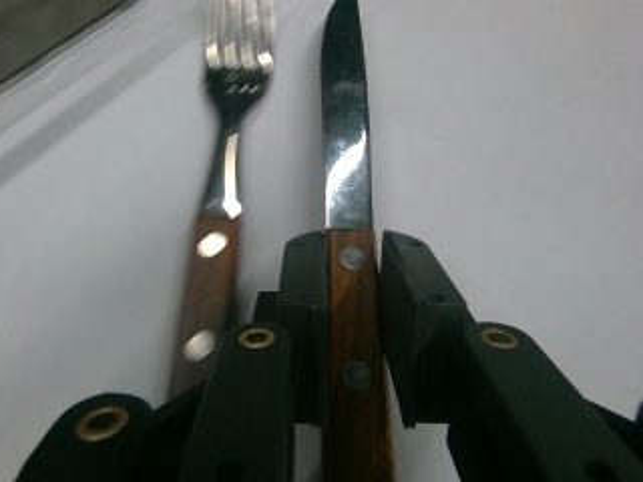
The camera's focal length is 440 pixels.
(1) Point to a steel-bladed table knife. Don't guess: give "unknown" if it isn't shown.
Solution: (348, 171)
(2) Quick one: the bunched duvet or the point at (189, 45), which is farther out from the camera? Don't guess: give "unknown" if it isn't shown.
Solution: unknown
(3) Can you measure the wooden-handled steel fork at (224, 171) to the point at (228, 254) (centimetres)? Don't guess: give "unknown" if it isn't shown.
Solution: 3.2cm
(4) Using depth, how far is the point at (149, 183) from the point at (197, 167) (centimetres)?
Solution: 1.6cm
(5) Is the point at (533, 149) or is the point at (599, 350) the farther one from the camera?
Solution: the point at (533, 149)
